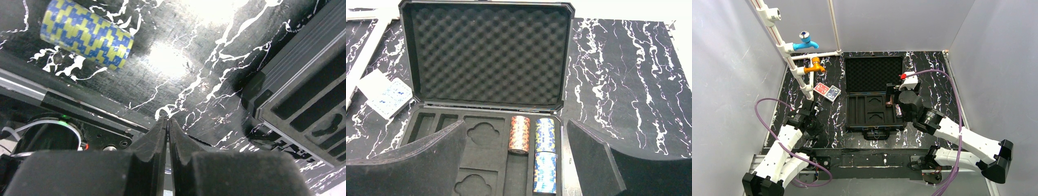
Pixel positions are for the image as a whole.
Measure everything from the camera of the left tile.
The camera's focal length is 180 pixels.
Prompt: Left or right: which way must the jaws travel to line up with the metal rail near (61, 100)? Reply in plain English.
Response: Left!

Prompt: How far off is the metal rail near (61, 100) from whoever took this picture? Reply in plain English.
Response: About 21.7 centimeters from the camera.

